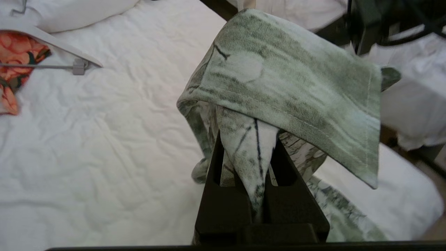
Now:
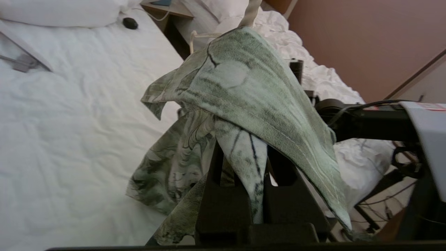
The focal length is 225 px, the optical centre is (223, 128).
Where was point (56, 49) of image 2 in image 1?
[99, 45]
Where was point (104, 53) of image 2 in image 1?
[139, 34]
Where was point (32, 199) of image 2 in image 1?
[118, 181]
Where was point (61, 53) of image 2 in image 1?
[104, 46]
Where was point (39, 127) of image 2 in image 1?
[106, 119]
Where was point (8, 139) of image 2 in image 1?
[87, 135]
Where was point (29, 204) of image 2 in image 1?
[117, 185]
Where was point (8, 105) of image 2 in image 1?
[79, 107]
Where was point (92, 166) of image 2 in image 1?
[157, 143]
